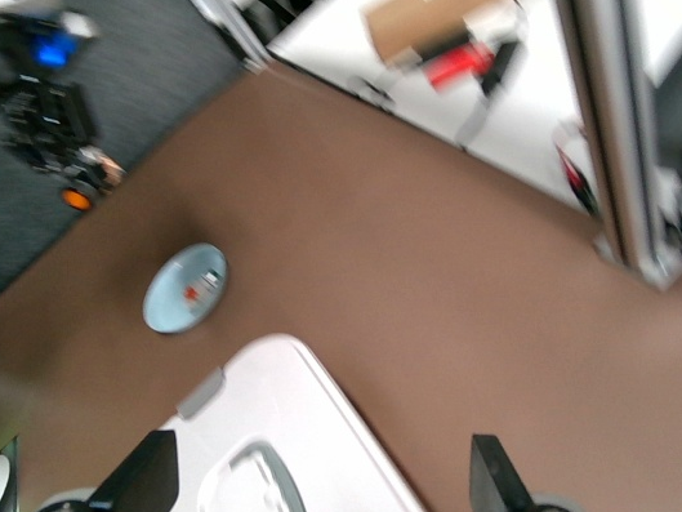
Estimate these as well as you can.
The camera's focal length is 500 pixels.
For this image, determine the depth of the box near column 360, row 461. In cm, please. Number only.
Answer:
40.3
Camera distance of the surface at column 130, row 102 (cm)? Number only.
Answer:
136.7
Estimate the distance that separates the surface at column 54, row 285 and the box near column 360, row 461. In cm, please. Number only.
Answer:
112.0
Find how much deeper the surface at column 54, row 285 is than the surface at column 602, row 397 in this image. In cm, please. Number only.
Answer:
77.9
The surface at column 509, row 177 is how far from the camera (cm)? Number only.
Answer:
70.2
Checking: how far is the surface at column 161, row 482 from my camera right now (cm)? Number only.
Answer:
13.8
